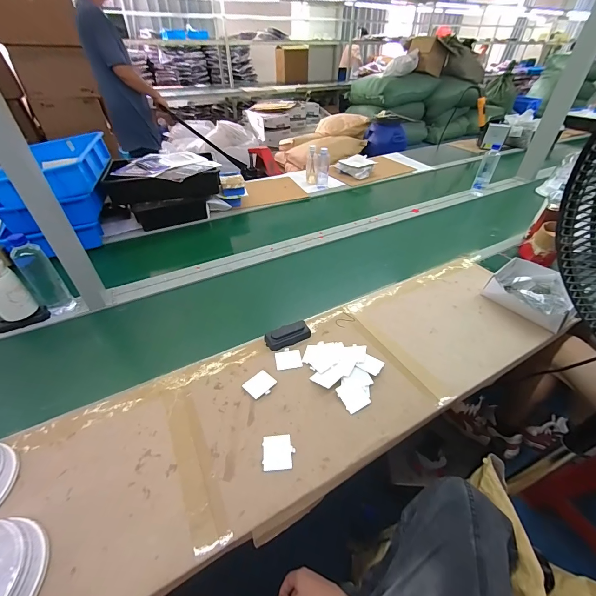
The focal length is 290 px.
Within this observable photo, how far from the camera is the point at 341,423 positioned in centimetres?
54.6

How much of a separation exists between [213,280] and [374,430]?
0.604 m

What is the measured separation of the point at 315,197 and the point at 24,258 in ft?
3.635

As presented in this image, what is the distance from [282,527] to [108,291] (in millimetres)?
729

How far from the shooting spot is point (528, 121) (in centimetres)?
202.7

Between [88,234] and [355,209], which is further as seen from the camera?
[355,209]

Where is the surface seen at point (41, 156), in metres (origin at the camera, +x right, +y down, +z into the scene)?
(-0.941, -0.519, 1.076)

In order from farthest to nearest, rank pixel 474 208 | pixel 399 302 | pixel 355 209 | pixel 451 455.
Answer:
pixel 355 209, pixel 474 208, pixel 451 455, pixel 399 302

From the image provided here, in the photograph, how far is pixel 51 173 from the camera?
0.828m

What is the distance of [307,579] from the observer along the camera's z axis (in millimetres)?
481

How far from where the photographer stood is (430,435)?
42.13 inches

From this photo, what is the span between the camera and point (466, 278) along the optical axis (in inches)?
34.93

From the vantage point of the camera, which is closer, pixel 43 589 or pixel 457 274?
pixel 43 589

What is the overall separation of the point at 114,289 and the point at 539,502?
1.625 metres

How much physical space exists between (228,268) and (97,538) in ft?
2.180

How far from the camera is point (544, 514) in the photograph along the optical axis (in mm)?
1059

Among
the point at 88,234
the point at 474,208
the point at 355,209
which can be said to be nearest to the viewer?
the point at 88,234

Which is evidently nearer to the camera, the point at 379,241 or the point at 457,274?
the point at 457,274

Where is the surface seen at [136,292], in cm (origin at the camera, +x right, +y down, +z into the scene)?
(-46.4, -1.7, 84.2)

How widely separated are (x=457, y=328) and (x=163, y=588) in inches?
29.38

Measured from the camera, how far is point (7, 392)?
63.7 cm

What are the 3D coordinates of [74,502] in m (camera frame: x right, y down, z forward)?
(-0.344, 0.315, 0.451)

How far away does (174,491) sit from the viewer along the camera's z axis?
458 millimetres
